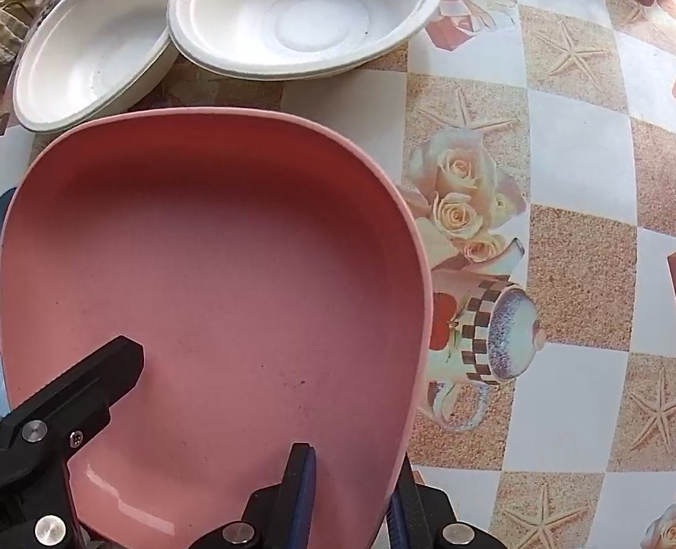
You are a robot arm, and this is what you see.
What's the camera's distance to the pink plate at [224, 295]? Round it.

12 cm.

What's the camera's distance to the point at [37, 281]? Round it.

12 cm.

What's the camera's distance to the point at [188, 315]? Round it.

13 cm.

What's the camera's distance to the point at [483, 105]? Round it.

23 cm.

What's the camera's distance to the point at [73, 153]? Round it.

11 cm.

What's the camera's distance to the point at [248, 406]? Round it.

12 cm.

